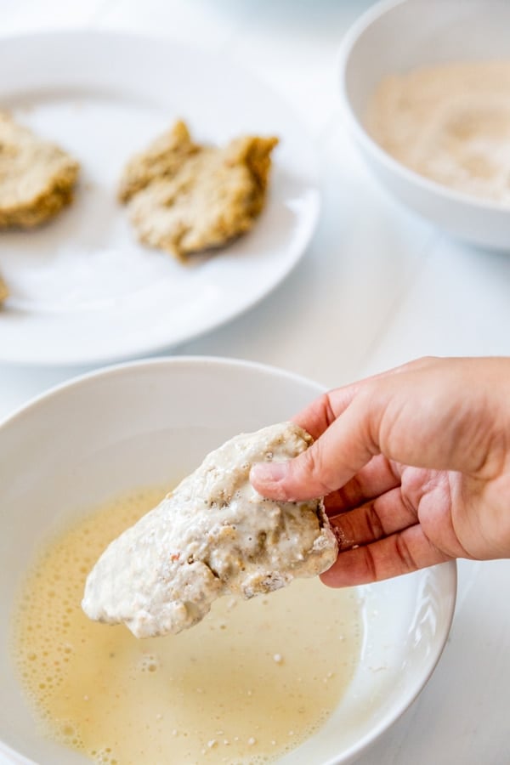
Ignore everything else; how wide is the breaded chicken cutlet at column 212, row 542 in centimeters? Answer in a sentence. The span of the breaded chicken cutlet at column 212, row 542 from edge to edge is 5.4 cm.
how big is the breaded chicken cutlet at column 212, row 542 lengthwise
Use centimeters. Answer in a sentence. The physical length of the breaded chicken cutlet at column 212, row 542 comes to roughly 12.0 cm.
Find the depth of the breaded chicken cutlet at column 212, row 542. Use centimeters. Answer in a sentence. From the viewpoint of this photo, the breaded chicken cutlet at column 212, row 542 is 57.7 cm away.
